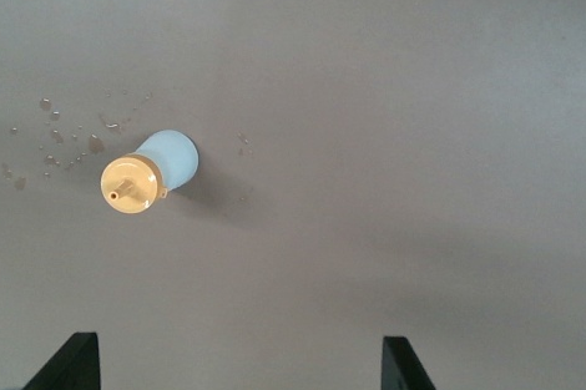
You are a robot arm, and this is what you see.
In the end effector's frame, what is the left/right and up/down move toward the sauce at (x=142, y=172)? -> The in-plane displacement from the gripper axis to the sauce at (x=142, y=172) amounts to 10.7 centimetres left and 2.6 centimetres up.
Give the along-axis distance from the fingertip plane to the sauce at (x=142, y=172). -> 27.8 centimetres in the pointing direction.
